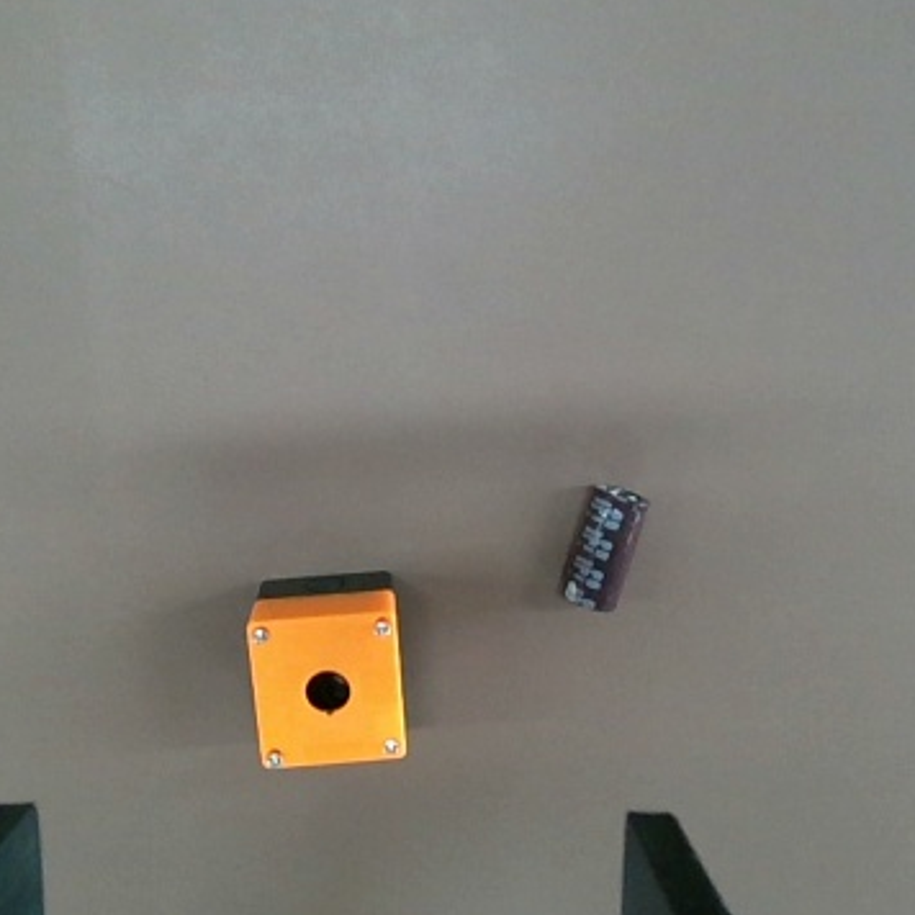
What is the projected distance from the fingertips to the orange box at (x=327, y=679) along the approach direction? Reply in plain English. Along where the gripper points, the separation between its tips and the orange box at (x=327, y=679) is 32.6 cm.
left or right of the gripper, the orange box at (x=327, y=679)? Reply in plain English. Aligning the TCP with the orange box at (x=327, y=679) requires a shift to the left.
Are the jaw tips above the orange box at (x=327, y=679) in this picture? No.
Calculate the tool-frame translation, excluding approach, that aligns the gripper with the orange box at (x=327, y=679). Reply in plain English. Aligning the claw with the orange box at (x=327, y=679) in the gripper frame takes 2.6 cm to the left and 8.1 cm down.
